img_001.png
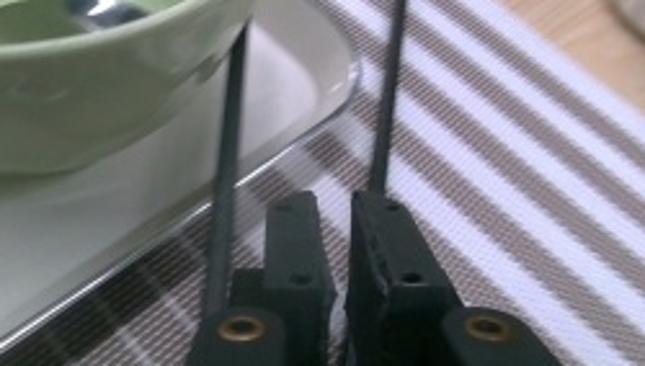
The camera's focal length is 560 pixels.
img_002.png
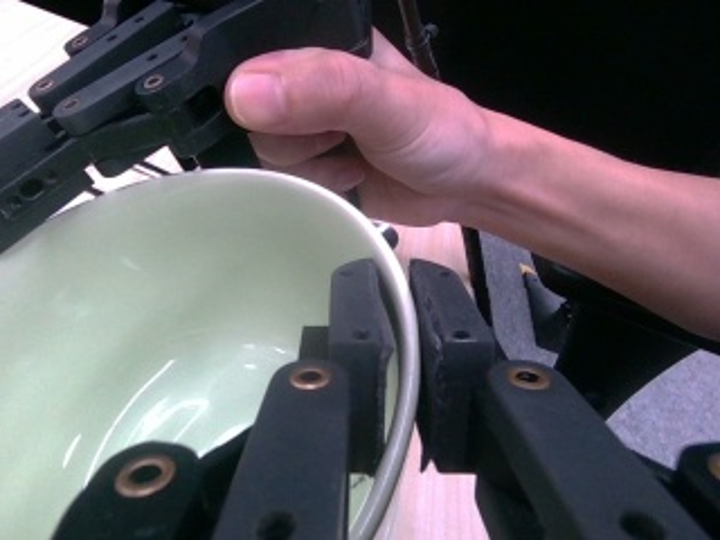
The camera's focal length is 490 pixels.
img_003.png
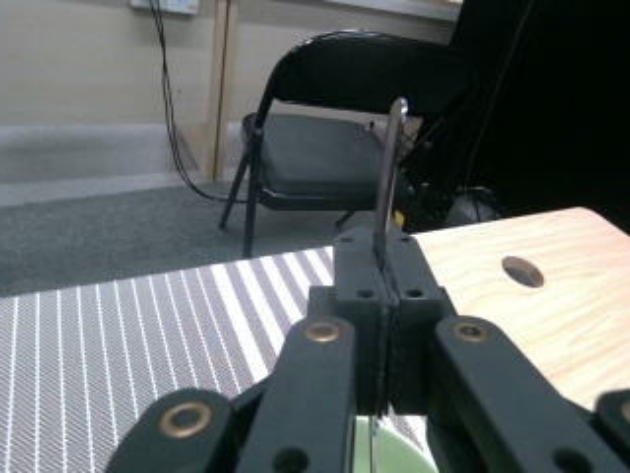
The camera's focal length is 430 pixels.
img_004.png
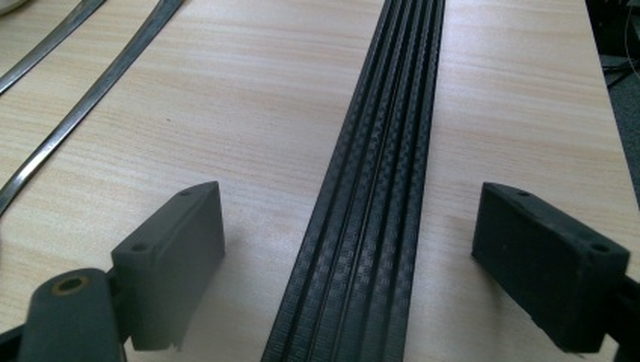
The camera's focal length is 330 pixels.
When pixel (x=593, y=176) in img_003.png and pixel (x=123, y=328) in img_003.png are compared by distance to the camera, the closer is pixel (x=123, y=328) in img_003.png.
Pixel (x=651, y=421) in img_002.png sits 123.1 cm from the camera.
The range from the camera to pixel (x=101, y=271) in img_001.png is 11.3 cm.
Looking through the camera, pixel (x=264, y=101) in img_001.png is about 16.9 cm away.
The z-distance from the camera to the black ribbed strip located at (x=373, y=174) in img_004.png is 11.5 cm.
